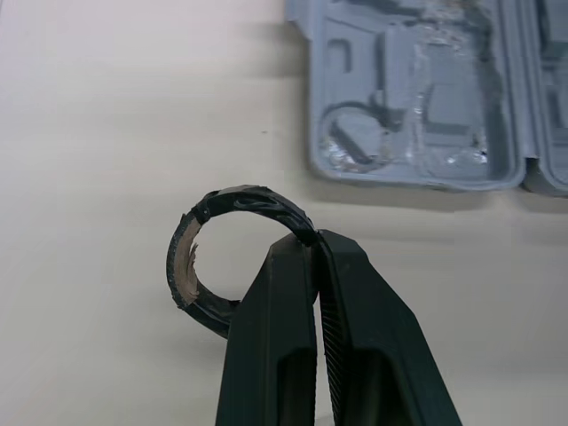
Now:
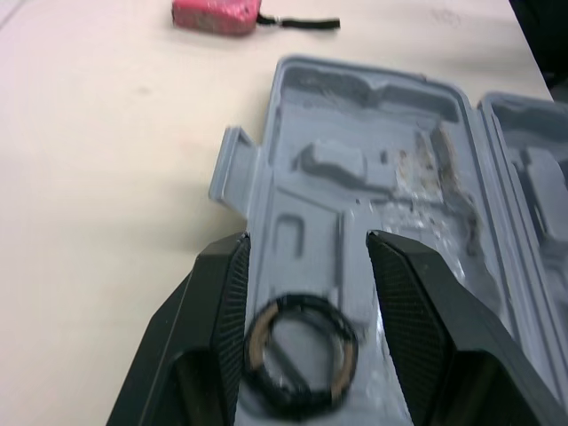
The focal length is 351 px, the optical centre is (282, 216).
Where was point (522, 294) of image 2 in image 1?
[521, 86]
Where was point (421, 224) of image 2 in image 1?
[443, 41]
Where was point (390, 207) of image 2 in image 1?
[419, 27]
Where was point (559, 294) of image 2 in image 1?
[549, 87]
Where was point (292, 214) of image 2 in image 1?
[340, 38]
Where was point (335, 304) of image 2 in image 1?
[380, 102]
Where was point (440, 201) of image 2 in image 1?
[461, 18]
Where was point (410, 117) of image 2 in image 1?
out of view
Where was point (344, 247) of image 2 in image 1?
[384, 59]
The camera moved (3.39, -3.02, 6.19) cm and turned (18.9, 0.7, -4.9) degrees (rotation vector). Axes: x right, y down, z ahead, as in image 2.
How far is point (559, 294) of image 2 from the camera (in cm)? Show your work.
Same point in image 1: (549, 87)
Lens distortion: too large to triangulate
Depth ≈ 16.7 cm
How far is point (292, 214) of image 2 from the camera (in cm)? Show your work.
Same point in image 1: (340, 38)
Lens distortion: small
With the camera's turn undone = (340, 38) rotated by (-18.9, -0.7, 4.9) degrees = (339, 171)
Disparity in x = 339 − 292 = 47 px
Pixels from centre = 339 − 282 = 57 px
Depth = (focal length × move right − pixels from centre × move ahead) ÷ disparity = (351 × 3.39 − 57 × 6.19) ÷ 47 = (1189.89 − 352.83) ÷ 47 = 837.06 ÷ 47 = 17.8 cm
